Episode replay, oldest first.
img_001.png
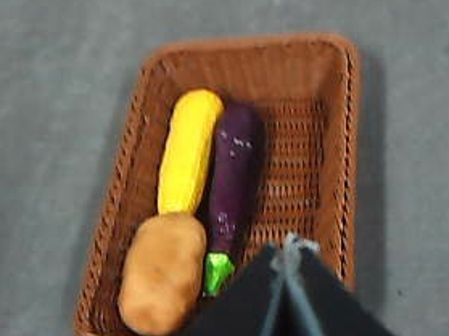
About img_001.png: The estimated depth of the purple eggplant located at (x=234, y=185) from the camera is 57 cm.
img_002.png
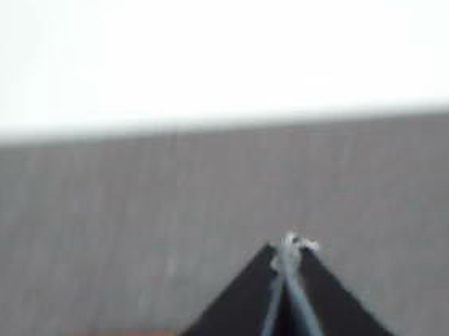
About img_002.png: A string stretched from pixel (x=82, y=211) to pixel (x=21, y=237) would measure 6 cm.
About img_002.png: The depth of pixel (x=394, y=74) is 76 cm.
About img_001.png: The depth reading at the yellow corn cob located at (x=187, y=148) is 59 cm.
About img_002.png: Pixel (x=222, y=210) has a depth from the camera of 72 cm.
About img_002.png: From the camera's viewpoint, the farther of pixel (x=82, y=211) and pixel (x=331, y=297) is pixel (x=82, y=211).
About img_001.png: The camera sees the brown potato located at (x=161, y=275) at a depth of 52 cm.
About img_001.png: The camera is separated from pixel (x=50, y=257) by 62 cm.
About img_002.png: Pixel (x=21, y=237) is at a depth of 73 cm.
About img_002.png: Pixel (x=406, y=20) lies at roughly 71 cm from the camera.
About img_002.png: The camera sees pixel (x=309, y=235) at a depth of 69 cm.
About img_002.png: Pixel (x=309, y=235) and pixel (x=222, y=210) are 9 cm apart.
